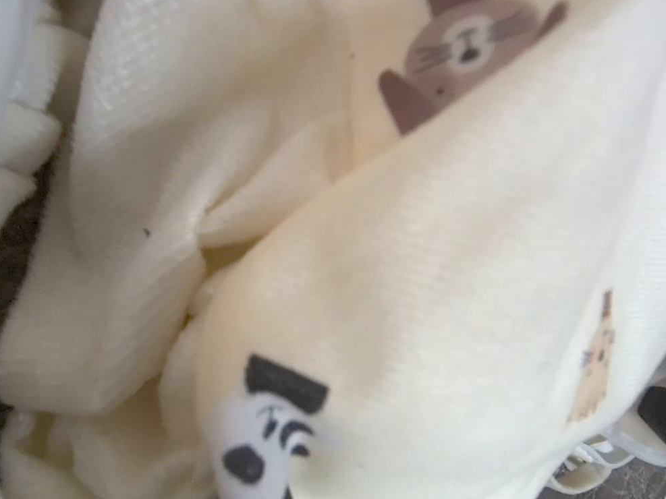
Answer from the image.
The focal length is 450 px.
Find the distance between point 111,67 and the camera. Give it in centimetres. approx. 8 cm
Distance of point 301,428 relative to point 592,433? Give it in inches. approx. 4 in
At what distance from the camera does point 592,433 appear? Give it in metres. approx. 0.13 m
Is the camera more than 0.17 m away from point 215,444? no
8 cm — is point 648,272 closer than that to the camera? no
